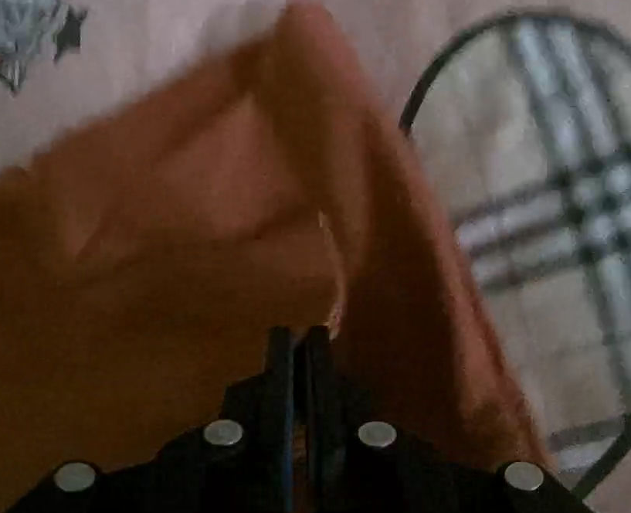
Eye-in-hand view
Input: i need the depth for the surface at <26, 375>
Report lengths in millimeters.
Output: Roughly 196 mm.
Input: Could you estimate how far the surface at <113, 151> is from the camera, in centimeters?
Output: Close to 20 cm.
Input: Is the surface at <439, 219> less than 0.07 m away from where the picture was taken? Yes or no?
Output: No
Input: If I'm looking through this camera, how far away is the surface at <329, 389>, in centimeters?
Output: Looks like 10 cm.
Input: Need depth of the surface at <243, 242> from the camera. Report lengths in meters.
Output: I'd say 0.17 m.
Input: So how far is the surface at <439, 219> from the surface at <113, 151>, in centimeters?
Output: It's about 15 cm.
